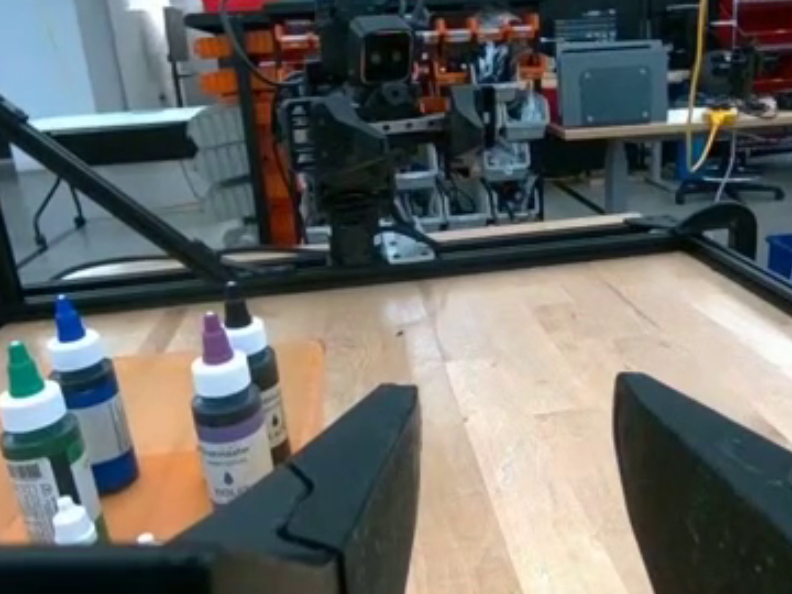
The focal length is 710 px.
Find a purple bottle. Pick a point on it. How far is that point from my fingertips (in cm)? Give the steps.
Where the fingertips would meet: pixel (521, 400), depth ≈ 10.9 cm
Purple bottle: pixel (229, 419), depth ≈ 36.1 cm
Ahead = object depth - fingertip depth = 36.1 - 10.9 = 25.2 cm
Right of the fingertips ≈ -12.4 cm
Down from the fingertips ≈ 5.3 cm
Straight-line distance = √(ahead² + right² + down²) = √(25.2² + (-12.4)² + 5.3²) = 28.6 cm
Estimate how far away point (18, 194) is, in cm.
389.9
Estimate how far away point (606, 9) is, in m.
3.595
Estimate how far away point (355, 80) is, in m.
0.618
